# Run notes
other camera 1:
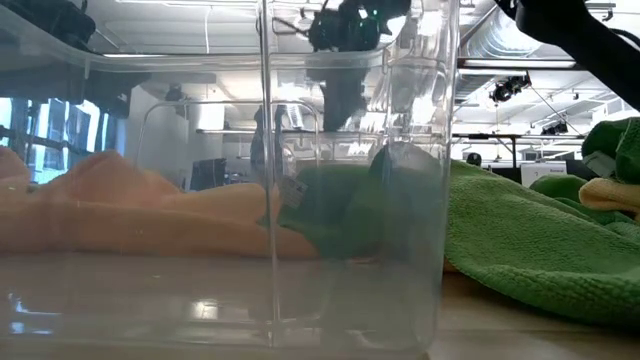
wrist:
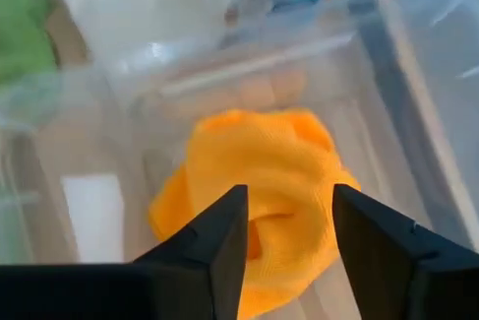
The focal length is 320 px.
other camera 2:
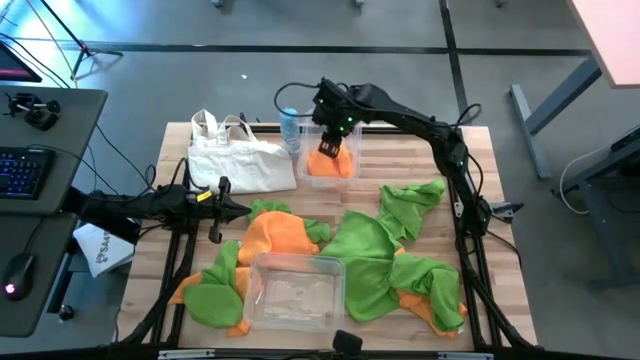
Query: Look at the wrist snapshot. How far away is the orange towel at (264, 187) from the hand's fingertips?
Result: 9.4 cm
